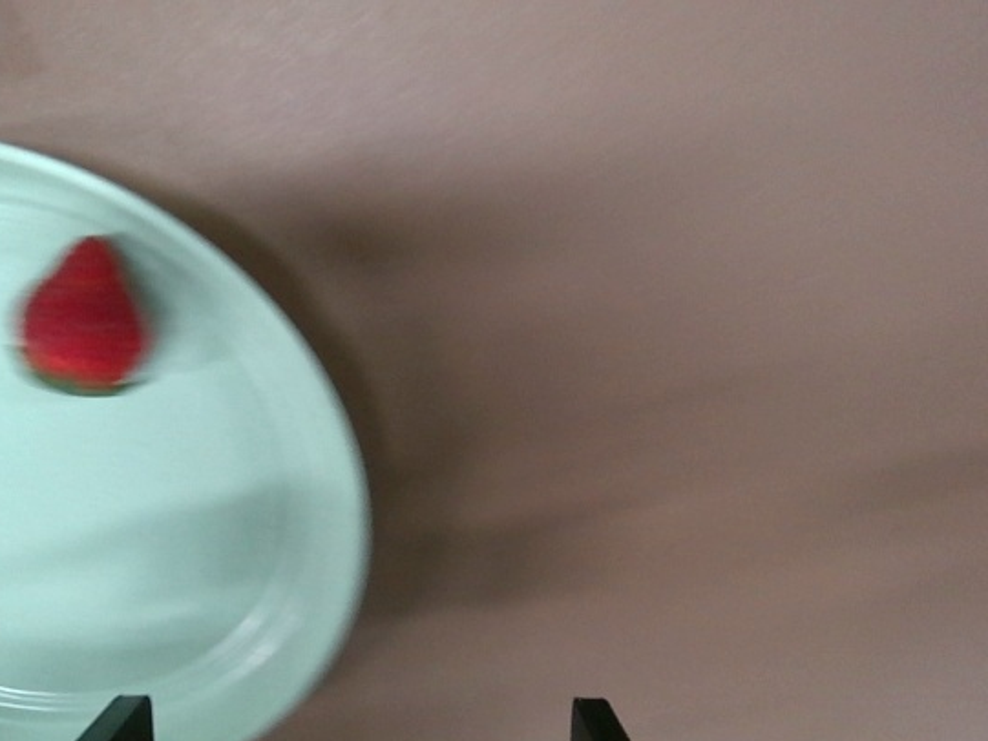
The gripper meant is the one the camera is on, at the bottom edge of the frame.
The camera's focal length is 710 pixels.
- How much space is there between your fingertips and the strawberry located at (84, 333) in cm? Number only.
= 11.2
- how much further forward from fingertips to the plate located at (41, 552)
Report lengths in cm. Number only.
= 5.5
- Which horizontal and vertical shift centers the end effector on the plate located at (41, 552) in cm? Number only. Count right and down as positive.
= -10.3, -2.5
